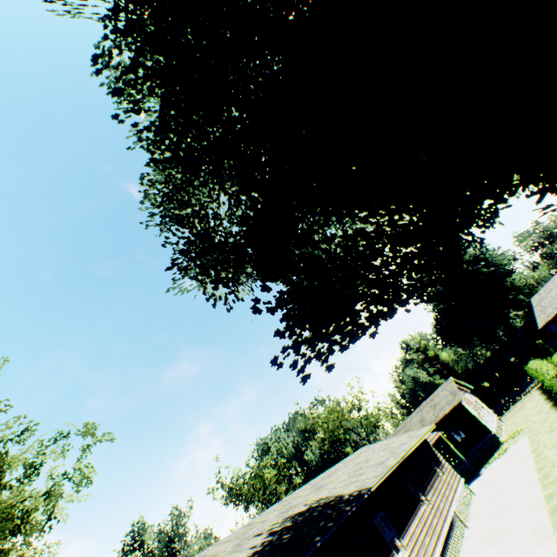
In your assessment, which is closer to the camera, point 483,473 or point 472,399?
point 483,473

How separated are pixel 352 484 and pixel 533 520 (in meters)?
7.31

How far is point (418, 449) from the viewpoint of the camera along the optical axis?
20.2 metres

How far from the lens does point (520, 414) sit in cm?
2997

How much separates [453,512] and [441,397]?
54.9ft

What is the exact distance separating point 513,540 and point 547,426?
43.0ft

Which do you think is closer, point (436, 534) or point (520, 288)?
point (436, 534)

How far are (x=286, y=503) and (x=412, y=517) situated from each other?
633cm

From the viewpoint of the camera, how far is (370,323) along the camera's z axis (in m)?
11.0

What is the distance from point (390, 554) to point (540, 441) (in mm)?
15035

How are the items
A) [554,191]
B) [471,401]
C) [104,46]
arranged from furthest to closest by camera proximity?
1. [471,401]
2. [104,46]
3. [554,191]

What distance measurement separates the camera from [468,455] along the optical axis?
27156mm

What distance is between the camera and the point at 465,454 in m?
27.2

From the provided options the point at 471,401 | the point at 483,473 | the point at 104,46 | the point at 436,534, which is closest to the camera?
the point at 104,46

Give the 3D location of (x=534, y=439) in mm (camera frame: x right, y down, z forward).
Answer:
(18277, 11512, 19859)

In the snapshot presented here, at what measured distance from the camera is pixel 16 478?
15391 mm

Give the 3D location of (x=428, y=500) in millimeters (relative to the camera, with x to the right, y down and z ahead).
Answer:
(8541, 12650, 15844)

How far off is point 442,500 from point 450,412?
14.4m

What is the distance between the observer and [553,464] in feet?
47.8

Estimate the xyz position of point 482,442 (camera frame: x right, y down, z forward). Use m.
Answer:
(19.58, 15.74, 26.72)

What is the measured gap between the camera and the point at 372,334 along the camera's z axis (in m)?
8.45

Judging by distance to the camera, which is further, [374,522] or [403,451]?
[403,451]

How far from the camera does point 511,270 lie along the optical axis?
244ft
